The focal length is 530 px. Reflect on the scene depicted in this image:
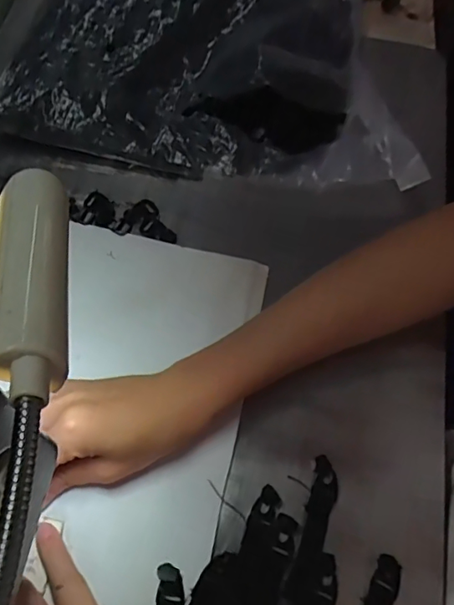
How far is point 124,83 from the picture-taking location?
417 mm

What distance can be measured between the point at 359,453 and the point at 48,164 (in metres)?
0.33

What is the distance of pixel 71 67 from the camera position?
409 millimetres

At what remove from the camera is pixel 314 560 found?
1.048 ft

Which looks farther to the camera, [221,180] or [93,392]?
[221,180]

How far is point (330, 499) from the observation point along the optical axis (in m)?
0.34

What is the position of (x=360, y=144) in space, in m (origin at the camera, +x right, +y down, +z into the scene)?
(0.104, -0.125, 0.436)

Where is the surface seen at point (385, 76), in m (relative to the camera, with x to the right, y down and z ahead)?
(0.130, -0.188, 0.464)

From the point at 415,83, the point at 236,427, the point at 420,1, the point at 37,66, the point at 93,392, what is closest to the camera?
the point at 93,392

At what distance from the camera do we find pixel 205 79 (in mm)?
430

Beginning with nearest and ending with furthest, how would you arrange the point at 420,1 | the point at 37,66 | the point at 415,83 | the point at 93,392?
the point at 93,392 → the point at 37,66 → the point at 415,83 → the point at 420,1

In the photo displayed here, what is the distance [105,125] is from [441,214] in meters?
0.25

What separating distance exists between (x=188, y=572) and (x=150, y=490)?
0.167 feet

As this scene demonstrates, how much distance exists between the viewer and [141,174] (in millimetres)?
430

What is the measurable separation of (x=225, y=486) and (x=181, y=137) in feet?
0.85

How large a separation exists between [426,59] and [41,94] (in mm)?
344

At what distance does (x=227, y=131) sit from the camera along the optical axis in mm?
413

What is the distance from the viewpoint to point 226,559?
31.1 cm

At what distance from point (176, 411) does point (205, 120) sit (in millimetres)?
230

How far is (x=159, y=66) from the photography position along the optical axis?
17.07 inches

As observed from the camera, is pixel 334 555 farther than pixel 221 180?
No

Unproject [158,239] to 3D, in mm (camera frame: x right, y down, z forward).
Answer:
(-53, -47, 399)

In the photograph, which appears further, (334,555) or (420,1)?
(420,1)
